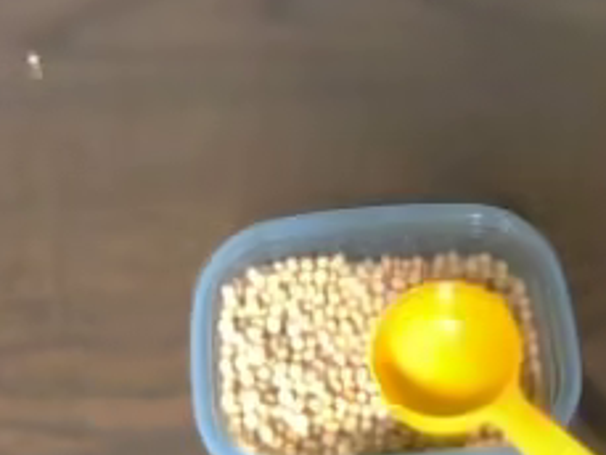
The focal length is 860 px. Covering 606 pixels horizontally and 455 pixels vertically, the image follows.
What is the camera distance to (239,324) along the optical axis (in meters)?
0.38

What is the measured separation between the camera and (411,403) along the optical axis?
1.160 ft

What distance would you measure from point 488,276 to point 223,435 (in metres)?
0.14

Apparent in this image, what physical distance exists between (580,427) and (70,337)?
25.8cm

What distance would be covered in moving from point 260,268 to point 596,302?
0.18m

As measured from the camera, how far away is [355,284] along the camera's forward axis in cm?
39.6

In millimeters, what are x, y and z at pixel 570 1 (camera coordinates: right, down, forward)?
(168, -142, 522)

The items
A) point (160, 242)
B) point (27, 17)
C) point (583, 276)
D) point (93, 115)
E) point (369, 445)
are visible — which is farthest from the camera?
point (27, 17)

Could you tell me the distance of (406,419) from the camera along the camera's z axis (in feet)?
1.16

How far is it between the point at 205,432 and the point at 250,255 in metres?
0.08

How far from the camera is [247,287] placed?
1.263 ft

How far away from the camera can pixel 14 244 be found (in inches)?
18.63

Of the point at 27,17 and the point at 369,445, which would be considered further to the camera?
the point at 27,17

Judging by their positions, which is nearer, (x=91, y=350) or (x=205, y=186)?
(x=91, y=350)

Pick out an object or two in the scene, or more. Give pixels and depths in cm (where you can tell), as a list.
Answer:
- yellow scoop (451, 358): 36.1 cm
- clear tub (207, 366)

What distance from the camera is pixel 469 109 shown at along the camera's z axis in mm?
491

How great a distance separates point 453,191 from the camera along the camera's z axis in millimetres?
468

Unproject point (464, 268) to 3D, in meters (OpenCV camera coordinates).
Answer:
(0.075, 0.019, 0.391)
